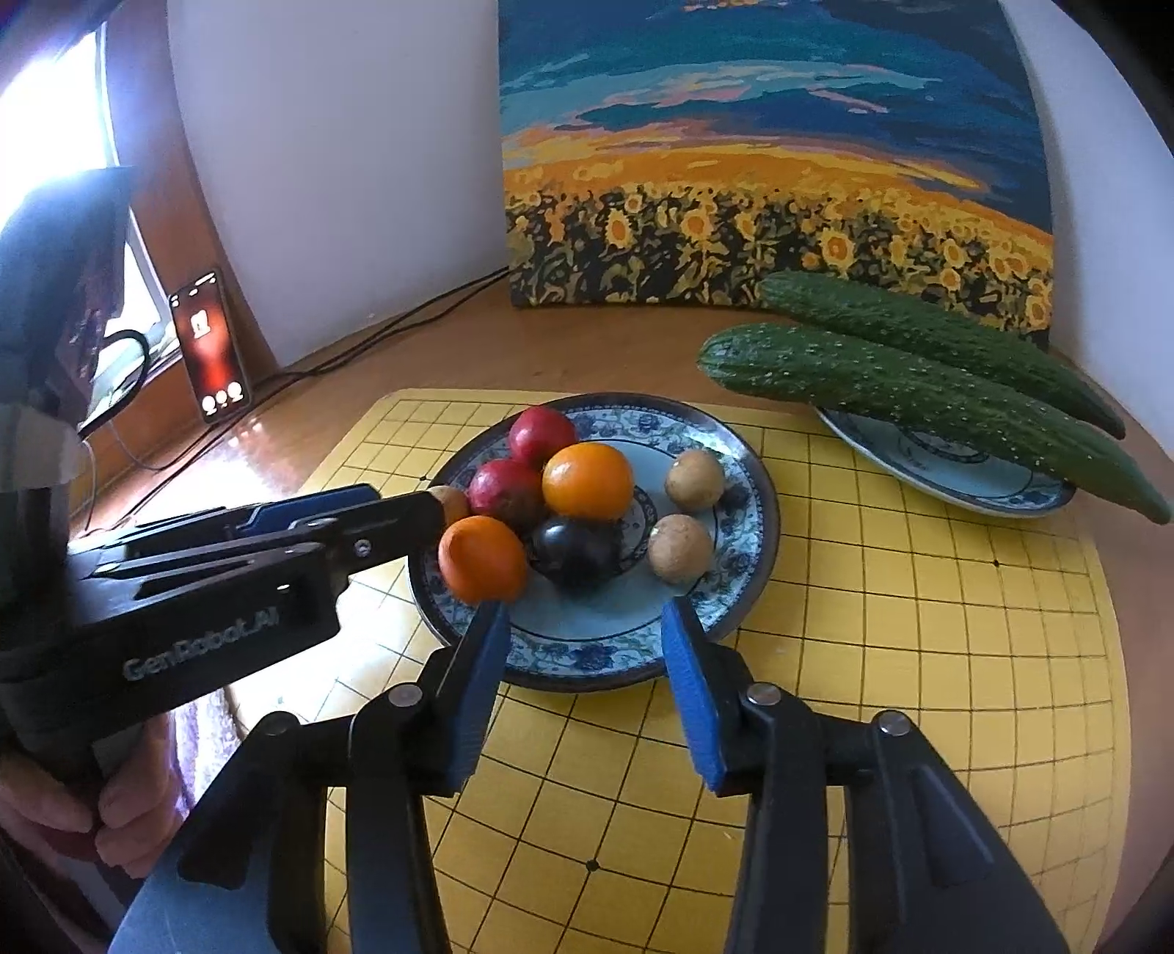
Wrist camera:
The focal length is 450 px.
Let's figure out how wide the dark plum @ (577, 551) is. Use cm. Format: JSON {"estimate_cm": 3.3}
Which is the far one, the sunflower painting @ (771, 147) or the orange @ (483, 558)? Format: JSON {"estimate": "sunflower painting"}
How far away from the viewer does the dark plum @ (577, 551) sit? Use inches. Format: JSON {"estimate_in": 5.9}
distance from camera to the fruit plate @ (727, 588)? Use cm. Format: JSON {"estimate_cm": 14.8}
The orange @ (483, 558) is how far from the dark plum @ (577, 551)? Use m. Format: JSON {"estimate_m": 0.032}
